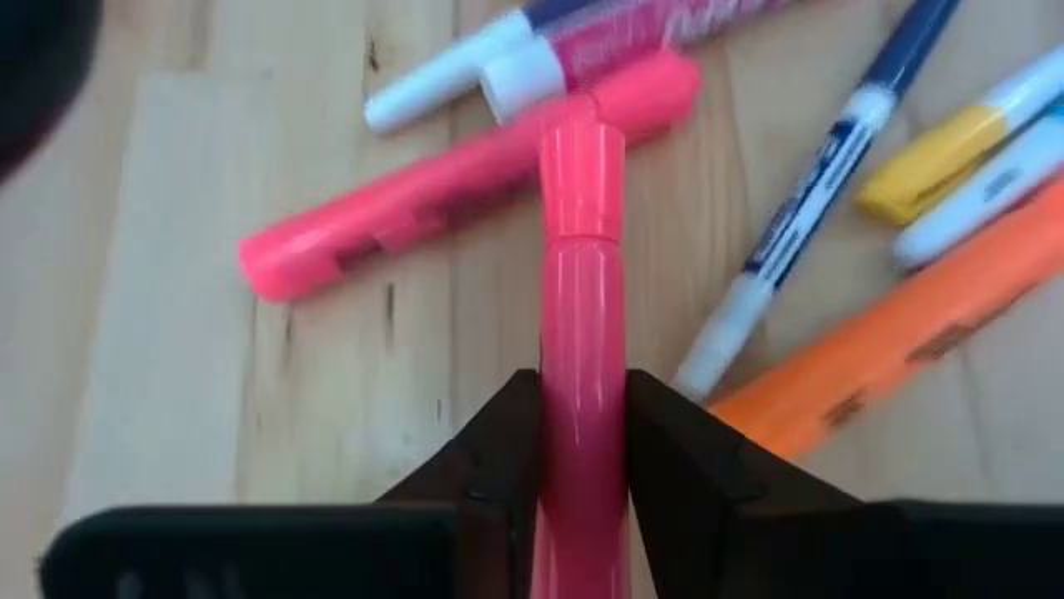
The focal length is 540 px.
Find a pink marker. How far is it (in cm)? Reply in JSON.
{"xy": [582, 539], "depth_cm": 8.9}
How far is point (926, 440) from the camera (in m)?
0.121
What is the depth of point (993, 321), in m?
0.126
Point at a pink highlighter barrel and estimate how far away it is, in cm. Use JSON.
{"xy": [423, 200], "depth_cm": 13.1}
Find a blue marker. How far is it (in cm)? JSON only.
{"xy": [900, 60], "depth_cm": 13.7}
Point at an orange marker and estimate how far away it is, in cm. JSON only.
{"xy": [840, 375], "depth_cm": 11.2}
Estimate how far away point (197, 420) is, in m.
0.134
